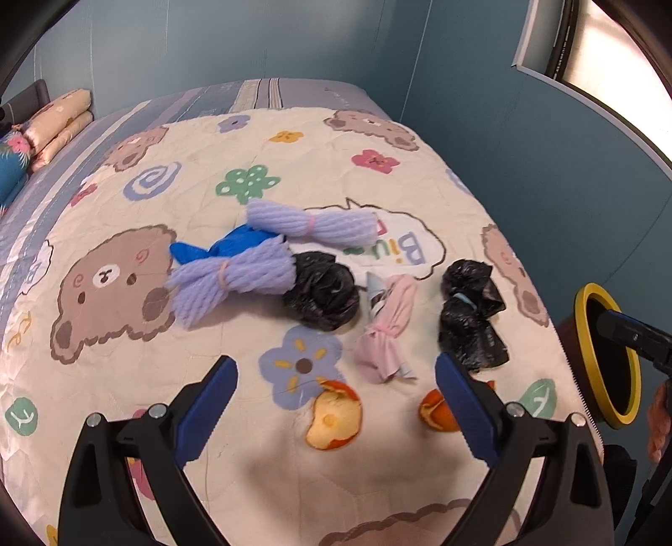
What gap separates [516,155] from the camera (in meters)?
0.630

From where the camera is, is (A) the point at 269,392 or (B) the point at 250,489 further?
(A) the point at 269,392

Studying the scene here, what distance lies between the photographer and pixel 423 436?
0.609ft

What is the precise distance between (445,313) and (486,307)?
0.171 ft

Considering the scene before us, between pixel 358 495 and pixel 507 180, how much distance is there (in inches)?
37.71

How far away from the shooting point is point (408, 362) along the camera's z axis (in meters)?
0.228

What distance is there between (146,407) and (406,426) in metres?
0.233

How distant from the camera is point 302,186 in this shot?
35.4 cm

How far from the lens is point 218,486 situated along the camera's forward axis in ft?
0.462

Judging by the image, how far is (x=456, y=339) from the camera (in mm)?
229

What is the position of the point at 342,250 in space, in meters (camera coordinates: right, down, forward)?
(0.007, -0.040, 0.295)

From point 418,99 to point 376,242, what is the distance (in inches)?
55.03

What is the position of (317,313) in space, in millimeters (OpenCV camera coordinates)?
(-16, 24, 220)

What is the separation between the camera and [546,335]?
0.251 m

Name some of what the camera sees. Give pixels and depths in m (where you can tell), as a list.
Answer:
- cream quilt (251, 462): 0.161 m
- blue wrapper (227, 248): 0.252 m
- bed (293, 97): 0.793 m
- window (621, 45)

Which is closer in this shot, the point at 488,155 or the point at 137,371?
the point at 137,371

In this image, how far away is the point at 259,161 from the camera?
1.250 feet

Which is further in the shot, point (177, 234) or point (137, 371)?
point (177, 234)
